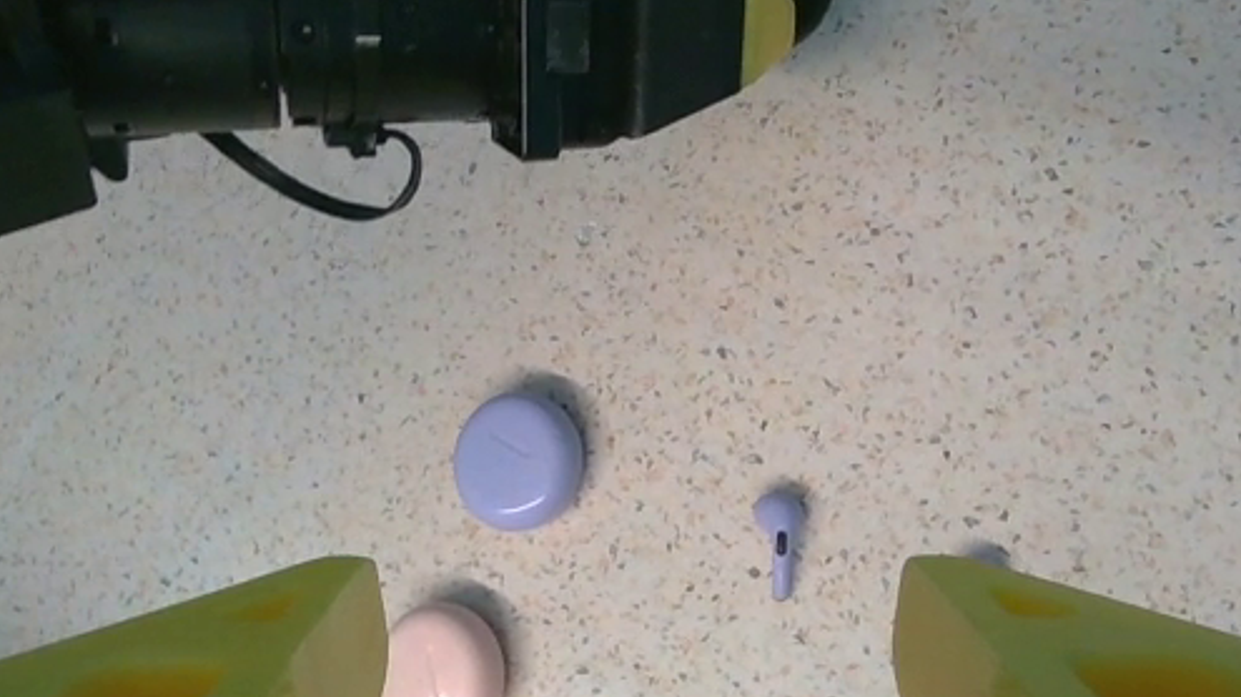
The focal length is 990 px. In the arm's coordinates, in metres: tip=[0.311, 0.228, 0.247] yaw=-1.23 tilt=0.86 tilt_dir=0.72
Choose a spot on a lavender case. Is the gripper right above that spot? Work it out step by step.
Lavender case: at (517, 457)
Where the gripper would land: (937, 582)
Error right in the picture ≈ -0.136 m
Error up in the picture ≈ 0.043 m
Picture right, in the arm's axes = (cos(yaw), sin(yaw)) = (cos(-1.23), sin(-1.23)) = (0.334, -0.942)
Picture up, in the arm's axes = (-sin(yaw), cos(yaw)) = (0.942, 0.334)
Move = error right * picture right + error up * picture up = -0.136 * (0.334, -0.942) + 0.043 * (0.942, 0.334) = (-0.005, 0.142) m
Goal = tip + move = (0.311, 0.228) + (-0.005, 0.142) = (0.306, 0.370) m
Length of the move = sqrt((-0.005)^2 + 0.142^2) = 0.142 m
Lined up (within 0.02 m)? 0.142 >= 0.02, so no
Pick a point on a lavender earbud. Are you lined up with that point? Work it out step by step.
Lavender earbud: at (780, 535)
Where the gripper would land: (937, 582)
Error right in the picture ≈ -0.045 m
Error up in the picture ≈ 0.015 m
Picture right, in the arm's axes = (cos(yaw), sin(yaw)) = (cos(-1.23), sin(-1.23)) = (0.334, -0.942)
Picture up, in the arm's axes = (-sin(yaw), cos(yaw)) = (0.942, 0.334)
Move = error right * picture right + error up * picture up = -0.045 * (0.334, -0.942) + 0.015 * (0.942, 0.334) = (-0.001, 0.047) m
Goal = tip + move = (0.311, 0.228) + (-0.001, 0.047) = (0.310, 0.275) m
Length of the move = sqrt((-0.001)^2 + 0.047^2) = 0.047 m
Lined up (within 0.02 m)? 0.047 >= 0.02, so no
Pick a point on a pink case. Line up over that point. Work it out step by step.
Pink case: at (445, 675)
Where the gripper would land: (937, 582)
Error right in the picture ≈ -0.167 m
Error up in the picture ≈ -0.030 m
Picture right, in the arm's axes = (cos(yaw), sin(yaw)) = (cos(-1.23), sin(-1.23)) = (0.334, -0.942)
Picture up, in the arm's axes = (-sin(yaw), cos(yaw)) = (0.942, 0.334)
Move = error right * picture right + error up * picture up = -0.167 * (0.334, -0.942) + (-0.030) * (0.942, 0.334) = (-0.084, 0.147) m
Goal = tip + move = (0.311, 0.228) + (-0.084, 0.147) = (0.227, 0.375) m
Length of the move = sqrt((-0.084)^2 + 0.147^2) = 0.169 m
Lined up before the move (within 0.02 m)? 0.169 >= 0.02, so no
